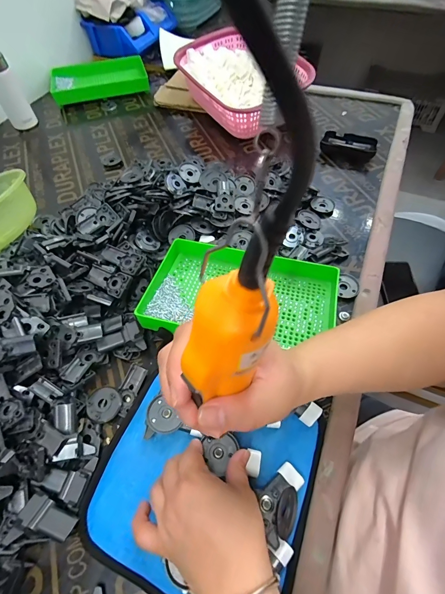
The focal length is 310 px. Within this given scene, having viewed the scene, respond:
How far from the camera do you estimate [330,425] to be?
13.53 inches

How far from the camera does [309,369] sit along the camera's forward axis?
23.5 cm

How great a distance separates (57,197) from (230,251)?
0.380 meters

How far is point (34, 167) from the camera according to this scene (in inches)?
25.71

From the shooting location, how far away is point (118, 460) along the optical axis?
33.1 centimetres

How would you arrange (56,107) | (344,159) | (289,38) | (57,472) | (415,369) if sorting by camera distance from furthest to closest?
1. (289,38)
2. (56,107)
3. (344,159)
4. (57,472)
5. (415,369)

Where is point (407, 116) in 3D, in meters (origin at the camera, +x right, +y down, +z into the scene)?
(0.413, -0.401, 0.679)

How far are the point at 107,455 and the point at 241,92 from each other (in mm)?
767

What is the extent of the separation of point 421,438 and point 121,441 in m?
0.309

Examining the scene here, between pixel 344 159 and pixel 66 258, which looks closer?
pixel 66 258

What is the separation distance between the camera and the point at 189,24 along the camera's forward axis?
100.2 centimetres

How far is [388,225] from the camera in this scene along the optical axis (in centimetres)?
50.2

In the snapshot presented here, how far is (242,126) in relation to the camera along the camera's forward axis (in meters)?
0.636

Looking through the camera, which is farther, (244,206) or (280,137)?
(280,137)

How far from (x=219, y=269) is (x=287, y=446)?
0.831ft

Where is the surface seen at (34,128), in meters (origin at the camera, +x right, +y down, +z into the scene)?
(-0.459, -0.409, 0.743)

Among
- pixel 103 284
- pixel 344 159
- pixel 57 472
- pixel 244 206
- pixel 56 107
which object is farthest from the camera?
pixel 56 107

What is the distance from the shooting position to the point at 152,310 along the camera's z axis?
404 mm

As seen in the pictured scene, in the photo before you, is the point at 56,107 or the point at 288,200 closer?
the point at 288,200

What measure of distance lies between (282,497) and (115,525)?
0.549 feet

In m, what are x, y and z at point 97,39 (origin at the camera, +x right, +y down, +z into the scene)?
(-0.364, -0.746, 0.885)

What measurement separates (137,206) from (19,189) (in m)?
0.200

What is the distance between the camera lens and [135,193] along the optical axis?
0.516 m
